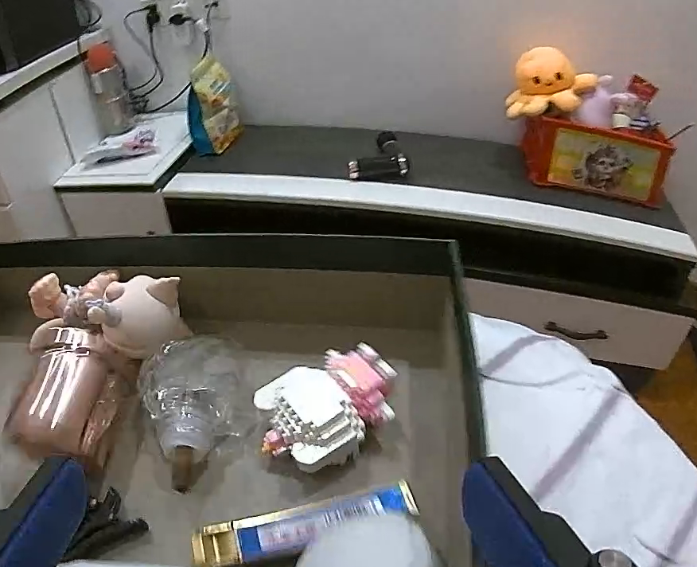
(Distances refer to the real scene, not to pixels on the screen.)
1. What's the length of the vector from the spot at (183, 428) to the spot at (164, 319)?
5.6 centimeters.
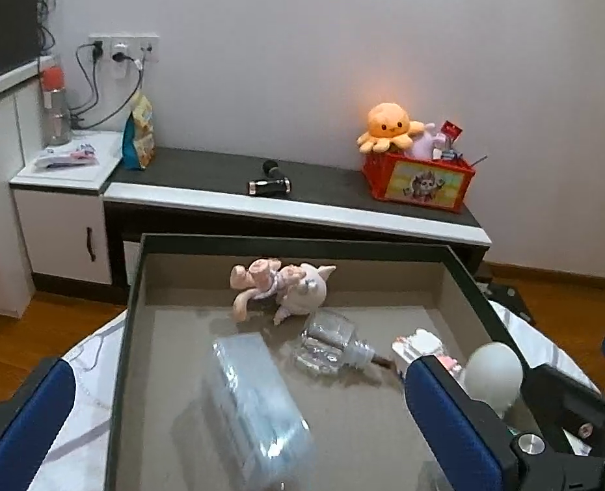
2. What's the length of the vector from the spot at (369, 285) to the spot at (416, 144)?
94.2 centimeters.
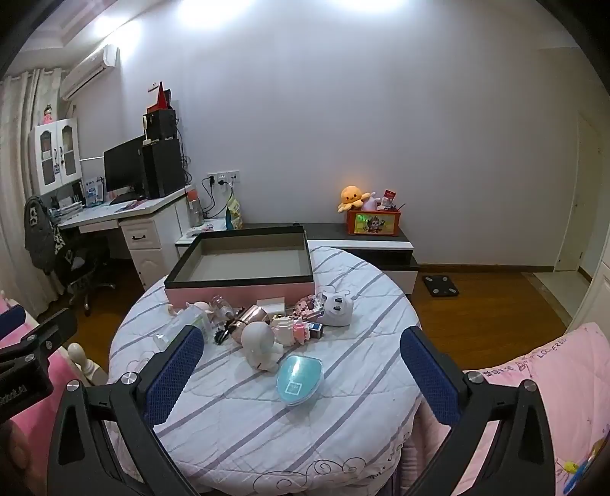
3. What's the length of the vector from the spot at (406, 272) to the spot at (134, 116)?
233.4 centimeters.
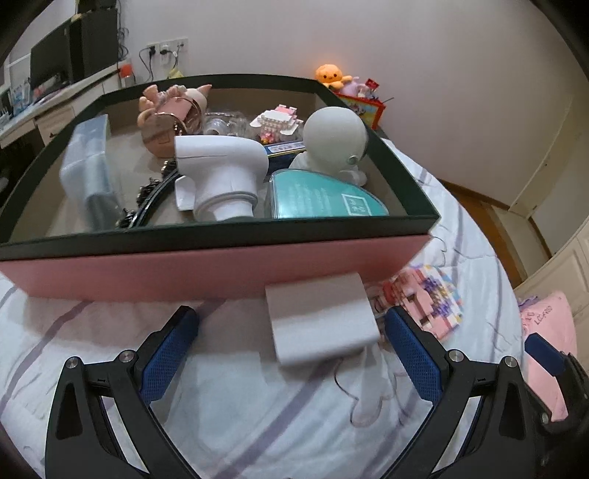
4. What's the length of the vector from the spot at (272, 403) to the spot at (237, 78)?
29.4 centimeters.
